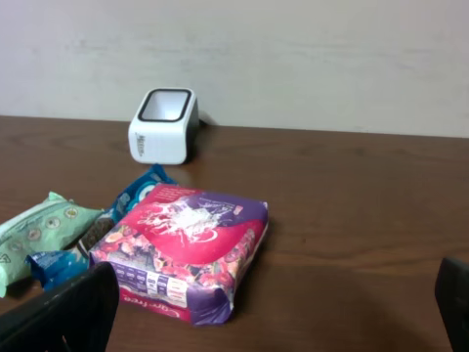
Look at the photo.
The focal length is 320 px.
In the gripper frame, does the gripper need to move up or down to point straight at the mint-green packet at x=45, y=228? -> down
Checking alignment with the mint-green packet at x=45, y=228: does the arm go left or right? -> left
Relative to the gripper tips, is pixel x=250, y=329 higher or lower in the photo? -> lower
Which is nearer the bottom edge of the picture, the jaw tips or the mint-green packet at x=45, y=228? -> the jaw tips
